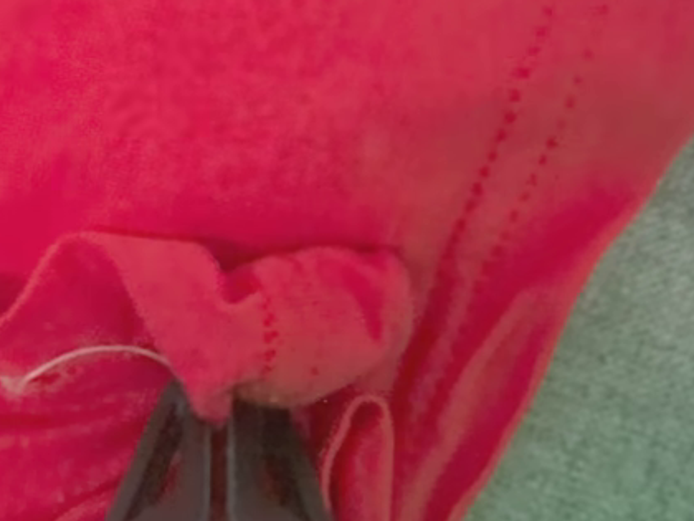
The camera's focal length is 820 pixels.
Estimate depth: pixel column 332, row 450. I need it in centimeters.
8.8 centimeters.
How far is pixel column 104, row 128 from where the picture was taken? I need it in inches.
4.0 inches.
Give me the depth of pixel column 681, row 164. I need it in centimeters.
9.8 centimeters.
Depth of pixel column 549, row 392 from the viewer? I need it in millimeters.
97 millimeters.
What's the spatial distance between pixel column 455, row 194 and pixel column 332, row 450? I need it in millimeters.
32 millimeters.
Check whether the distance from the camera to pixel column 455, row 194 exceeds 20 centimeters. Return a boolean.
False
